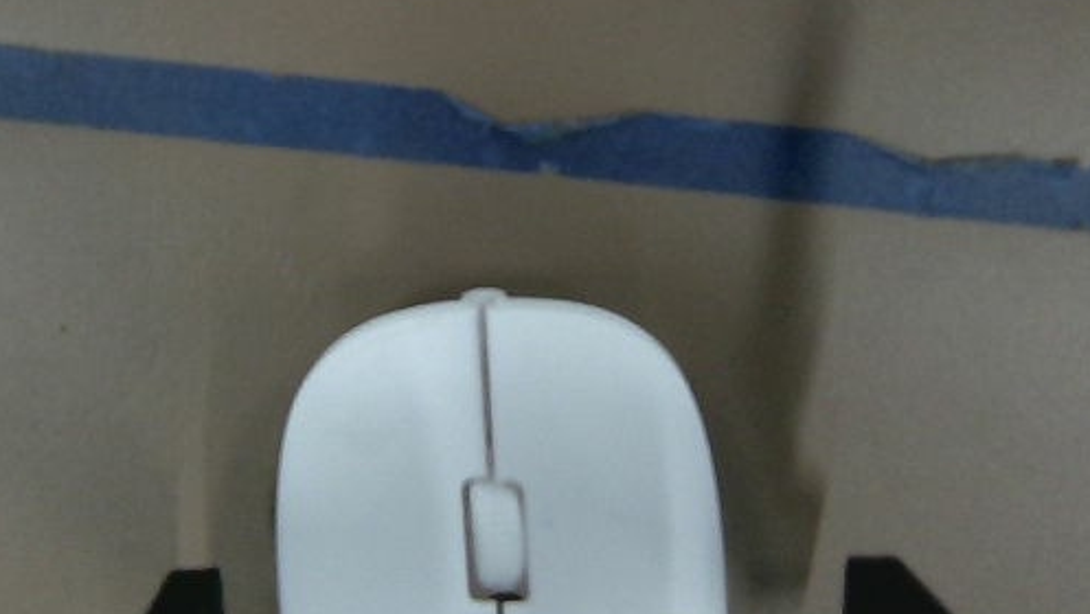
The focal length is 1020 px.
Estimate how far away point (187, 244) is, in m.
0.141
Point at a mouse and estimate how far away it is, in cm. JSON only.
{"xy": [503, 555], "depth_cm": 12.5}
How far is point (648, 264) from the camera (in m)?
0.139
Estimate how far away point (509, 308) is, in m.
0.128
